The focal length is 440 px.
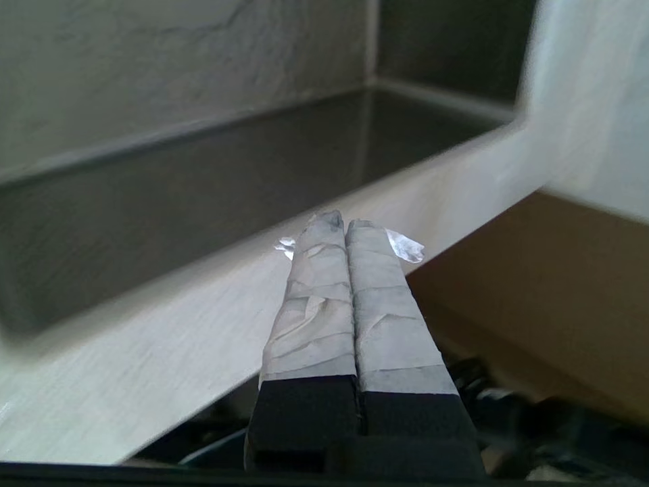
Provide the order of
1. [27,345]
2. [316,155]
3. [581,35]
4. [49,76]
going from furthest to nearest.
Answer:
[581,35] → [316,155] → [49,76] → [27,345]

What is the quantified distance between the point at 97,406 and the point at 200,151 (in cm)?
24.3

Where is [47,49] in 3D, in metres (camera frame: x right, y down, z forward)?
(-0.205, -0.143, 0.312)

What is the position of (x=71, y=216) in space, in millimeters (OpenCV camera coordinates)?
(-174, -18, 291)

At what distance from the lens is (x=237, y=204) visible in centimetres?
33.0

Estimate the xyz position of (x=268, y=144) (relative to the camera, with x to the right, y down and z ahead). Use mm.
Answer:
(-56, -96, 425)

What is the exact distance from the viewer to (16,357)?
0.195 metres

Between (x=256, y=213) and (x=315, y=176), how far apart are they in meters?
0.076

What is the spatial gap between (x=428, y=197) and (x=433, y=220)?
35mm

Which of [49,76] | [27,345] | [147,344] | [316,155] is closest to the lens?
[27,345]

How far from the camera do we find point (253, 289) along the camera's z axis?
30.1cm

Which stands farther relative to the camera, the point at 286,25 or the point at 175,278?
the point at 286,25

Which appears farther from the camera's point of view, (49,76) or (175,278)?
(49,76)

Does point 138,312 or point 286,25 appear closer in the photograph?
point 138,312

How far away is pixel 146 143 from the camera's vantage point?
0.405 m

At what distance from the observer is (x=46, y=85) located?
1.047 feet

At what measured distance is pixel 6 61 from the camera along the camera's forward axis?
295 millimetres

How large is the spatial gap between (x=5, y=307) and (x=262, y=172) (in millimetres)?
218

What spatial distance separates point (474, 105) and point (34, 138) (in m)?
0.431

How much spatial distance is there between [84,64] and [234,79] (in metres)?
0.153

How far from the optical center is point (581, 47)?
546 millimetres

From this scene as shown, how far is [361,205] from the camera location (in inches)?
14.09

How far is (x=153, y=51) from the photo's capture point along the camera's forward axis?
374 millimetres
